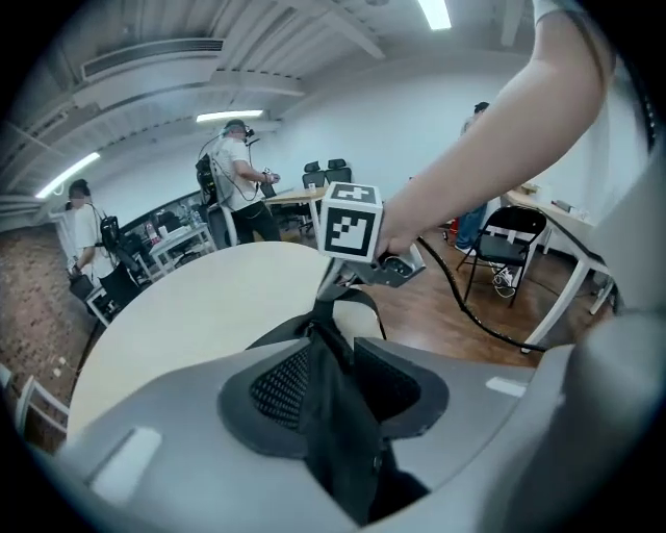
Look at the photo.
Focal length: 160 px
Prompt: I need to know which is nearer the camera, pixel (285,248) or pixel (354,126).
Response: pixel (285,248)

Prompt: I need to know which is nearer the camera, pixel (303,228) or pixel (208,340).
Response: pixel (208,340)

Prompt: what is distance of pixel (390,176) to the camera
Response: around 235 cm

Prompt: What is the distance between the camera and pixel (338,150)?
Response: around 263 cm

